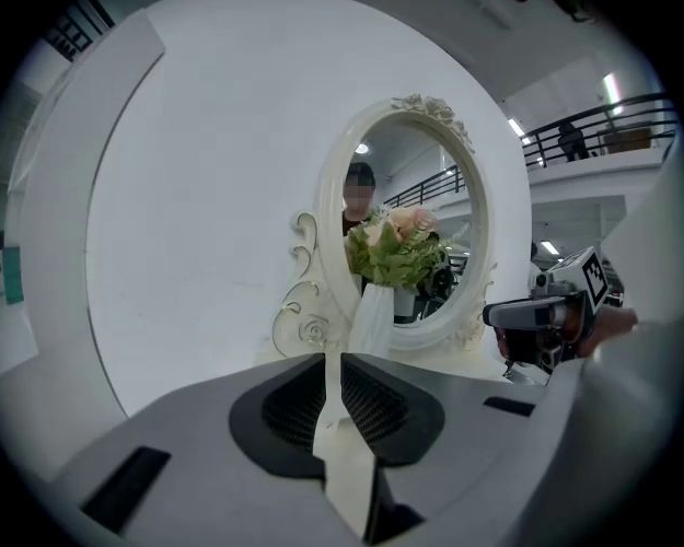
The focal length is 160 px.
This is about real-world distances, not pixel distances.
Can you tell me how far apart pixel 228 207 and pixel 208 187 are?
7.1 cm

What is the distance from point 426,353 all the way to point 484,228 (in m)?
0.42

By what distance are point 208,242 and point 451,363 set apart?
2.363 feet

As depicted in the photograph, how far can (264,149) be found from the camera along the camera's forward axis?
0.28 metres

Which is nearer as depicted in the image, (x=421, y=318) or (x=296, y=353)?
(x=296, y=353)

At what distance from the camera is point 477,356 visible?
0.46 meters

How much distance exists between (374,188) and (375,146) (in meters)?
0.12

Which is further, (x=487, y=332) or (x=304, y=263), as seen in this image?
(x=487, y=332)

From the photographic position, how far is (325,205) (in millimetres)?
299

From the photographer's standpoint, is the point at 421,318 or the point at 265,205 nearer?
the point at 265,205

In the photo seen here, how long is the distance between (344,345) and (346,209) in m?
0.29

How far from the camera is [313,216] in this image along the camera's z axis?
29.4 cm

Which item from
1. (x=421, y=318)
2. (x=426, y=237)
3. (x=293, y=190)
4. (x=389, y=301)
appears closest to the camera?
(x=426, y=237)

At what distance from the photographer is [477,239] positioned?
44.0 cm

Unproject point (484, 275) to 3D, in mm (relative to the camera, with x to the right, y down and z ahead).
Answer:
(446, 5, 428)

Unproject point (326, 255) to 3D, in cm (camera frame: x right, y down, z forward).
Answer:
(-2.9, -3.4, 30.9)

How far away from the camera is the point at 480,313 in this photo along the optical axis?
1.462ft

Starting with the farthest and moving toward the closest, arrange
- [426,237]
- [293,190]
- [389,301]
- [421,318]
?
[421,318] > [293,190] > [389,301] > [426,237]

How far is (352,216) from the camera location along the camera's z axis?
33.9 centimetres

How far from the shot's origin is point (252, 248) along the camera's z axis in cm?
30.6

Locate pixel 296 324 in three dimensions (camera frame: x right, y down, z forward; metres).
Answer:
(-0.092, 0.103, 0.317)

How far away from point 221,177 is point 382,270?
0.38m

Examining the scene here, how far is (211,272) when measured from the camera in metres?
0.30
